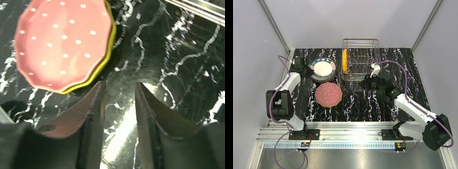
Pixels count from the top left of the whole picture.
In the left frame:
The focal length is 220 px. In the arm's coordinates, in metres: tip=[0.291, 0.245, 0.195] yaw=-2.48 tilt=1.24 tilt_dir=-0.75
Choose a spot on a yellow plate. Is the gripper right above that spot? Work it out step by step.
Yellow plate: at (109, 52)
Going straight down, the gripper lands at: (176, 110)
Offset right in the picture ≈ -0.090 m
Offset up in the picture ≈ 0.093 m
Picture right, in the arm's axes = (cos(yaw), sin(yaw)) = (cos(-2.48), sin(-2.48)) = (-0.789, -0.614)
Picture up, in the arm's axes = (-sin(yaw), cos(yaw)) = (0.614, -0.789)
Move = offset right * picture right + offset up * picture up = -0.090 * (-0.789, -0.614) + 0.093 * (0.614, -0.789) = (0.128, -0.018) m
Target = tip + move = (0.291, 0.245) + (0.128, -0.018) = (0.419, 0.227) m
Length of the move = sqrt(0.128^2 + (-0.018)^2) = 0.129 m
Lined up (within 0.02 m)? 0.129 >= 0.02, so no
